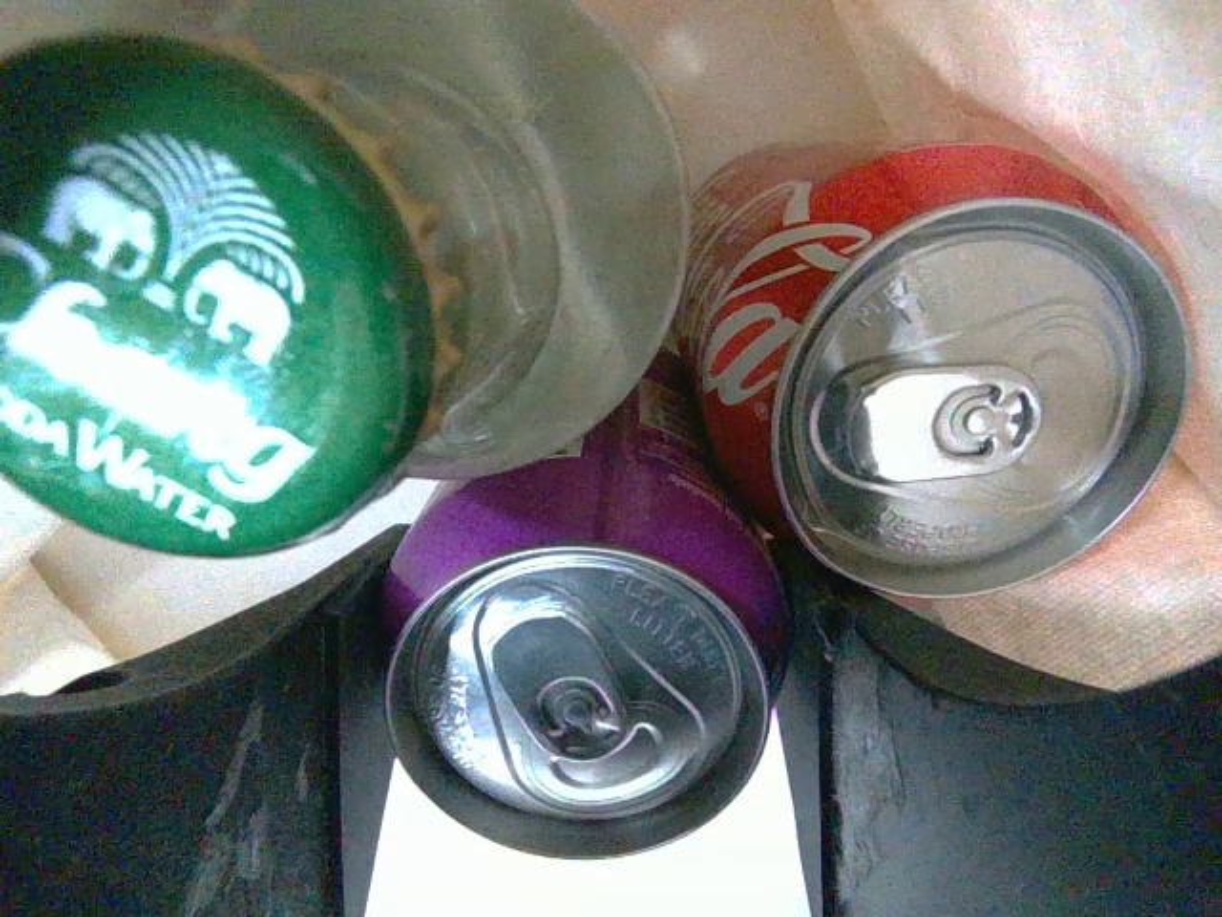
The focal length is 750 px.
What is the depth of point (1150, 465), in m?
0.111
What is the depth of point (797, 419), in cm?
10.0
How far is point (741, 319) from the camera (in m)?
0.109
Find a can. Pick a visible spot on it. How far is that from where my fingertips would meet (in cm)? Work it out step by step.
Where the fingertips would meet: at (609, 538), depth: about 14.9 cm
Can: at (969, 459), depth: about 10.3 cm
Ahead = object depth - fingertip depth = 10.3 - 14.9 = -4.6 cm
Right of the fingertips: about 5.0 cm
Down from the fingertips: about -1.6 cm
Total distance = sqrt(ahead^2 + right^2 + down^2) = sqrt((-4.6)^2 + 5.0^2 + (-1.6)^2) = 7.0 cm
